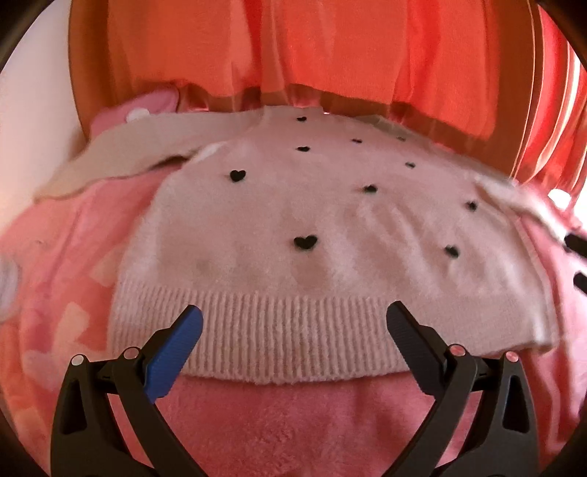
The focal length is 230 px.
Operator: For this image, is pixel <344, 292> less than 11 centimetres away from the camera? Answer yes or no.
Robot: no
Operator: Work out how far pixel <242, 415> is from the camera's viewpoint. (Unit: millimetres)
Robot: 95 millimetres
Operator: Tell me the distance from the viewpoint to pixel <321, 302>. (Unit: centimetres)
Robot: 13.5 centimetres
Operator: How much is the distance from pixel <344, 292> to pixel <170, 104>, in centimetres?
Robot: 45.4 centimetres
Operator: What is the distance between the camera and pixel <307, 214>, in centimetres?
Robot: 19.4 centimetres
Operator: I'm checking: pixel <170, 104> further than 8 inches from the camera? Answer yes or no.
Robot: yes
